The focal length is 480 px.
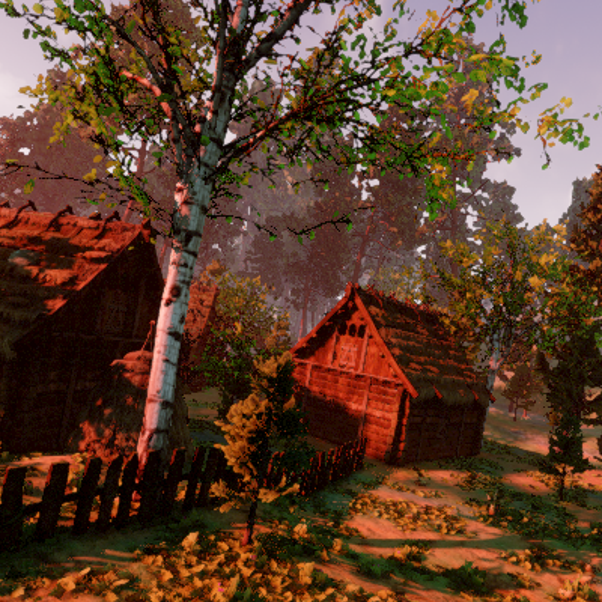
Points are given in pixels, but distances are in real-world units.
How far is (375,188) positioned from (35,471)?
2590 inches

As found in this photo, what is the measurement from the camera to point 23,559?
693 centimetres

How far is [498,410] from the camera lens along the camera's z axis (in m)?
55.3

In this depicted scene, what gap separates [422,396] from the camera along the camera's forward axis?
69.6 feet

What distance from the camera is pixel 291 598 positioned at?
7.02m

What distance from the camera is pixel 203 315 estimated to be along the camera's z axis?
3926 cm

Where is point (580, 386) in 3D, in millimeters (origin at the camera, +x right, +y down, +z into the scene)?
(17038, 5208, 27771)

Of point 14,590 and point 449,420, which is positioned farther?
point 449,420

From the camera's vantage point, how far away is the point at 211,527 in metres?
9.48

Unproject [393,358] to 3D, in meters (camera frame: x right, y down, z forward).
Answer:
(4.28, 2.70, 21.57)

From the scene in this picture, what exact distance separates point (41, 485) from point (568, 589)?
11.9 meters

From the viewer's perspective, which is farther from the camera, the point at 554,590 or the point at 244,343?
the point at 244,343

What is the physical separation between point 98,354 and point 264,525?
9579 millimetres

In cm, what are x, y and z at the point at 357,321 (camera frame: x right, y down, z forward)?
(293, 110, 2424)

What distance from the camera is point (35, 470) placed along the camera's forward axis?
1109 cm

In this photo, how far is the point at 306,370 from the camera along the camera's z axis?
2568cm

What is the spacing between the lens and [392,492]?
16.3m

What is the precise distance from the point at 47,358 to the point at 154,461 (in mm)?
7405

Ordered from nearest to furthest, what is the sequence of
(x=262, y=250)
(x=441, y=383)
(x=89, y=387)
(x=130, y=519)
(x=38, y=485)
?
1. (x=130, y=519)
2. (x=38, y=485)
3. (x=89, y=387)
4. (x=441, y=383)
5. (x=262, y=250)

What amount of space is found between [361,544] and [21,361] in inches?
414

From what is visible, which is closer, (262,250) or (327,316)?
(327,316)

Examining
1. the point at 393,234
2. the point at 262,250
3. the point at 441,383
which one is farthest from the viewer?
the point at 262,250

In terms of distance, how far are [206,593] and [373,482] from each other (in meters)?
11.5
